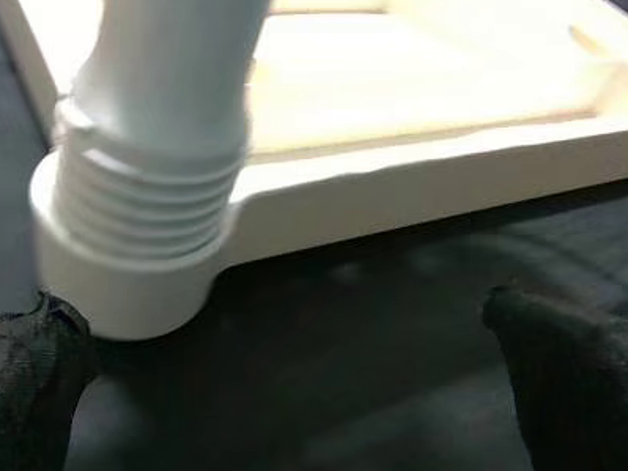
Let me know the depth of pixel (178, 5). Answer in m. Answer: 0.121 meters
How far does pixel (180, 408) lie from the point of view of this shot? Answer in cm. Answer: 17.4 centimeters
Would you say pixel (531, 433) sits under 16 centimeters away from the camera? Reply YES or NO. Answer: YES
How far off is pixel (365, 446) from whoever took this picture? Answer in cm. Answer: 18.4 centimeters
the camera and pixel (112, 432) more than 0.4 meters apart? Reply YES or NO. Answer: NO
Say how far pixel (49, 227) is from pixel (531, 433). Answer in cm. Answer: 12.4 centimeters
